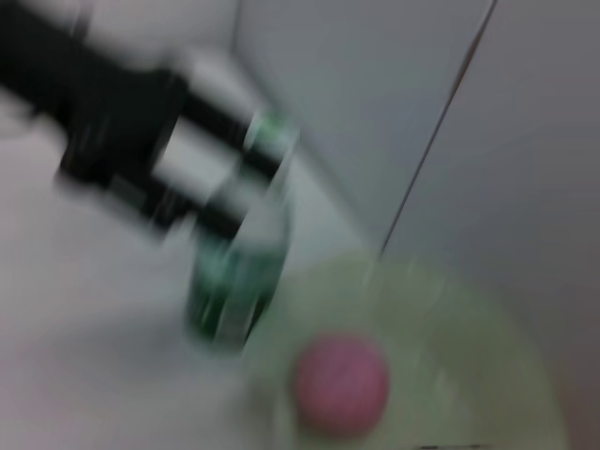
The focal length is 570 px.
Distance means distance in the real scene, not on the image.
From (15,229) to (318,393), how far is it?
0.283 m

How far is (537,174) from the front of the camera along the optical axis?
0.393m

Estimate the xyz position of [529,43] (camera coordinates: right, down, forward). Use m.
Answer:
(0.150, -0.123, 0.385)

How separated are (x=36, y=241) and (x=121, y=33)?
1.107 ft

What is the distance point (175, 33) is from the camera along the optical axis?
72.6 centimetres

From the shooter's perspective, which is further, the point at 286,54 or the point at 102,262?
the point at 286,54

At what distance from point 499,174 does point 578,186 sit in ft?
0.203

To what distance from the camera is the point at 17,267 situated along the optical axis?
43.5 centimetres

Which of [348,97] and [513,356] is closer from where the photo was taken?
[513,356]

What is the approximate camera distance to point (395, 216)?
1.716 ft

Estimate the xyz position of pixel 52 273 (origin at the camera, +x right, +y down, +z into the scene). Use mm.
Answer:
(-195, 36, 440)

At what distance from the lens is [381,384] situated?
0.383 m

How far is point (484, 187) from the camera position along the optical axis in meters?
0.433

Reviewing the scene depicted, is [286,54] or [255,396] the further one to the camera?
[286,54]

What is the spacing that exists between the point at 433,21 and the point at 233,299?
0.273 meters

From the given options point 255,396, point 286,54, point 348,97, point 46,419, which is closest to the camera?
point 46,419

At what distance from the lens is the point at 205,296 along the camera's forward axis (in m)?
0.358

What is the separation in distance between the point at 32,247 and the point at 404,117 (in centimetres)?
32.5

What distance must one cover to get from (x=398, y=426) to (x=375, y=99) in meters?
0.286

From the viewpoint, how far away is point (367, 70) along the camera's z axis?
1.746 ft

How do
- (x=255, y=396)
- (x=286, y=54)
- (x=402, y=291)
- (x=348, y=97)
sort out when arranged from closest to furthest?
(x=255, y=396)
(x=402, y=291)
(x=348, y=97)
(x=286, y=54)

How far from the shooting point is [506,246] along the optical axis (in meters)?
0.423

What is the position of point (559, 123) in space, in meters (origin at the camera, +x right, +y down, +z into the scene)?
(0.165, -0.067, 0.375)
